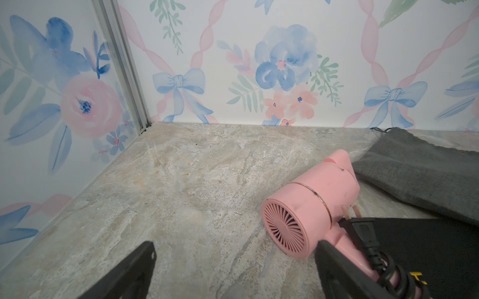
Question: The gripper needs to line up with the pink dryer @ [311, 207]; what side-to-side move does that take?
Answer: right by 7.6 cm

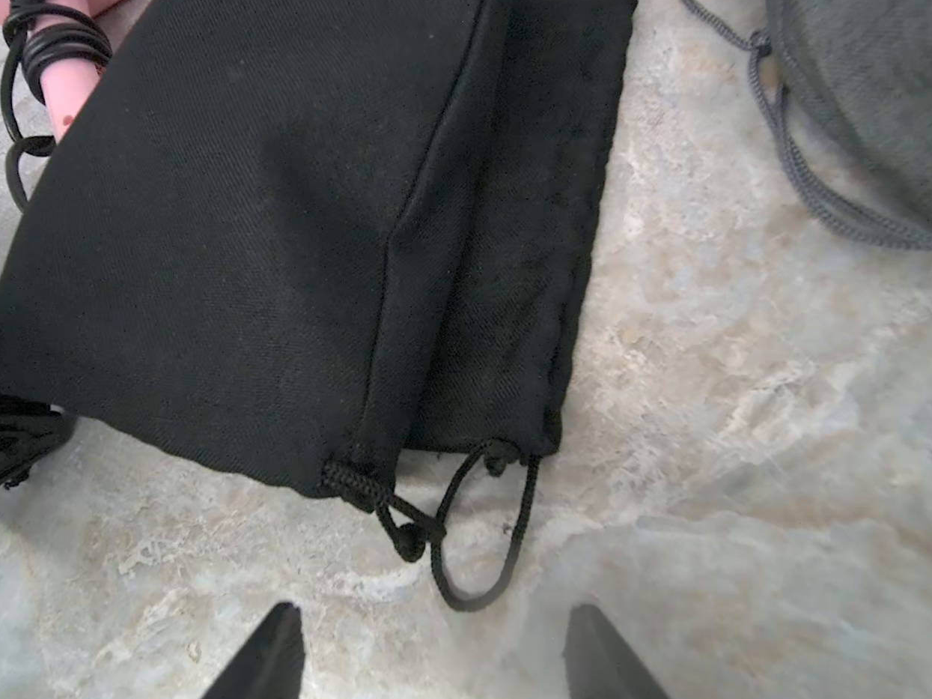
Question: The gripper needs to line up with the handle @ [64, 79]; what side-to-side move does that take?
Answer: left by 20.1 cm

